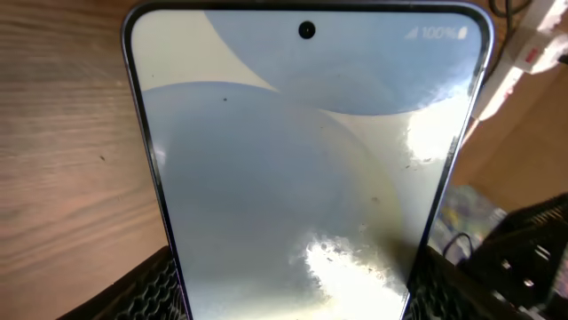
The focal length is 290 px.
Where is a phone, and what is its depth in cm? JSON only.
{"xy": [304, 98], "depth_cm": 6.6}
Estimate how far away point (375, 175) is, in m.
0.075
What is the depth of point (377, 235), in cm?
8.4
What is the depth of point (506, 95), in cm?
45.8
